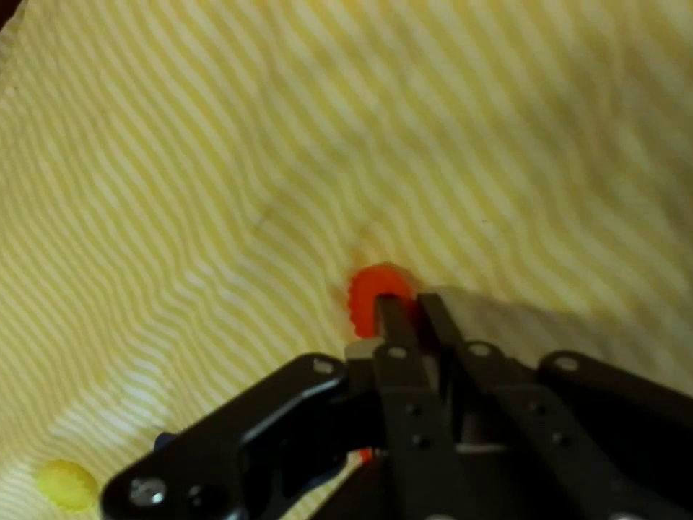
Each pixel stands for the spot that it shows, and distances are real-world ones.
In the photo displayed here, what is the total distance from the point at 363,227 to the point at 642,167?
81mm

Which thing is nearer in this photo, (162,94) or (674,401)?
(674,401)

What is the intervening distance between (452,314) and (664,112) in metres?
0.079

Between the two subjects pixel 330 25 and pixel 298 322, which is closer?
pixel 330 25

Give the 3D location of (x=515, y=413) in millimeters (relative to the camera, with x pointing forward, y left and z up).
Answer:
(98, -31, -28)

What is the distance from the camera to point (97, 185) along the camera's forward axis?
22.4cm

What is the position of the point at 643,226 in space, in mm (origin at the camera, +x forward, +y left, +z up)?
(145, -78, 9)

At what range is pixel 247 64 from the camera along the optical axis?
185 millimetres

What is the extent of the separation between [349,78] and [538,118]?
59 mm

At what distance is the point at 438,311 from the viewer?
0.506ft

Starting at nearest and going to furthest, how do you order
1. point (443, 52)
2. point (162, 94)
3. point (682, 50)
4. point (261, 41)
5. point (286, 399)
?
1. point (286, 399)
2. point (682, 50)
3. point (443, 52)
4. point (261, 41)
5. point (162, 94)

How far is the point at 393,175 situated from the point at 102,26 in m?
0.139

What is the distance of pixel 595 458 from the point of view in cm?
8.6

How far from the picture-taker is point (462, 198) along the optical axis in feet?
0.536

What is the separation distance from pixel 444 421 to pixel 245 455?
36 millimetres

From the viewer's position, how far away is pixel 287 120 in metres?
0.181

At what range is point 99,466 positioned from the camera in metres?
0.265

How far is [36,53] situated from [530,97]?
0.215 metres

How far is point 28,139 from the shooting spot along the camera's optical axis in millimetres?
242

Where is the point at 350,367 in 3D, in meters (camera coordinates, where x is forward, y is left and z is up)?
(0.129, -0.001, -0.026)

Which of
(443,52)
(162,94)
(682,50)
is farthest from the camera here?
(162,94)

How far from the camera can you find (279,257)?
19.4 centimetres
